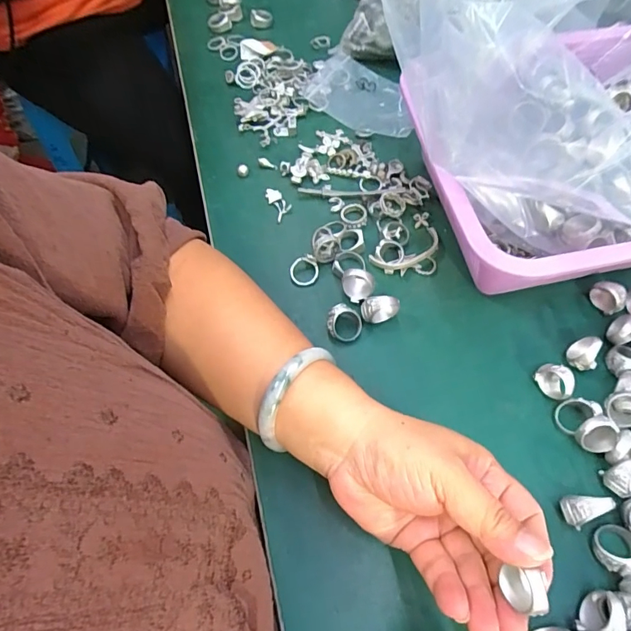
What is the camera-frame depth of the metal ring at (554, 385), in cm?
31.5
